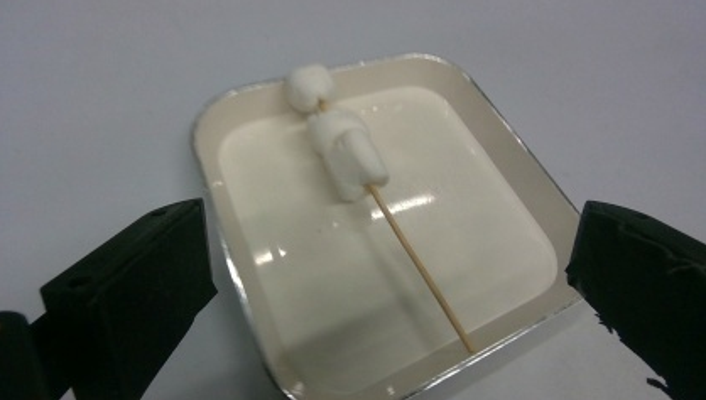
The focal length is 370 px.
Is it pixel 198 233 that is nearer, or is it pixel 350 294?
pixel 198 233

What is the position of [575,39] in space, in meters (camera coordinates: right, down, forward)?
(0.167, -0.121, 0.273)

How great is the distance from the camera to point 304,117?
0.642ft

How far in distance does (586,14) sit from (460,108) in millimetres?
182

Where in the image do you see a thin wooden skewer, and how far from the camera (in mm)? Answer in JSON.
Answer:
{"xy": [421, 267], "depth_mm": 158}

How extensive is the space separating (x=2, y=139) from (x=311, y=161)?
5.55 inches

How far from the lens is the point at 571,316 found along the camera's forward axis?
0.163 metres

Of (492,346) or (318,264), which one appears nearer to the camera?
(492,346)

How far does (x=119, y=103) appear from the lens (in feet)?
0.612

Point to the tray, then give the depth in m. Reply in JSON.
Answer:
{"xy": [504, 137], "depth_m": 0.191}

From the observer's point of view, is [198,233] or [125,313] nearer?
[125,313]

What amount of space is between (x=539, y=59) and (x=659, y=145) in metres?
0.093

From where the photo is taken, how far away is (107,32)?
0.210 metres

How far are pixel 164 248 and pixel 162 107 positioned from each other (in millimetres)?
143

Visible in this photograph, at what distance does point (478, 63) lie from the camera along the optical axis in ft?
0.797

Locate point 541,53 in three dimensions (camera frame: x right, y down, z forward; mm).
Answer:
(134, -105, 258)

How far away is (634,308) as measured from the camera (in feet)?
0.212

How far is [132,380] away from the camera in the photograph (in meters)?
0.065

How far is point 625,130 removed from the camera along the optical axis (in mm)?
231
